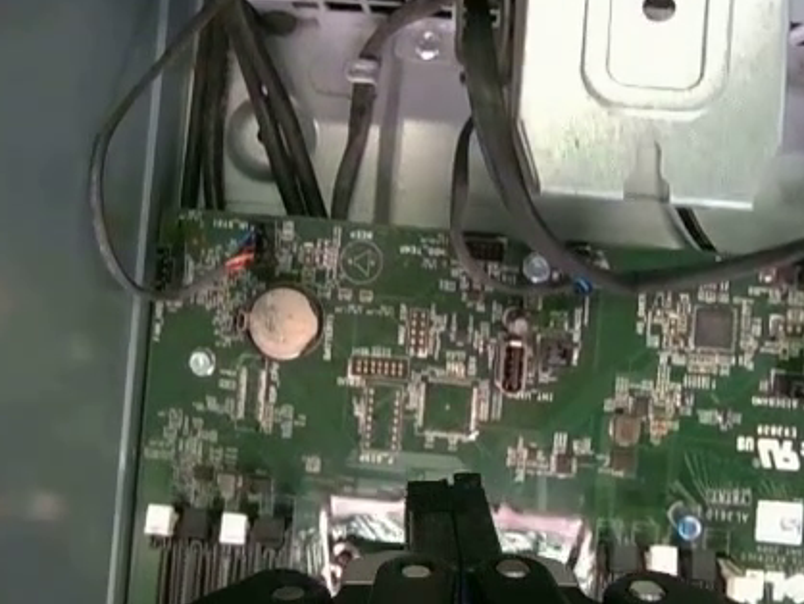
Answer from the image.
**Question:** How much jaw opening does the coin battery at x=283, y=326 require?
**Answer:** 0.9 inches

**Question:** I want to know how far the coin battery at x=283, y=326 is from the camera.
1: 33.6 inches
2: 13.5 inches
3: 21.3 inches
4: 8.5 inches
**Answer:** 4

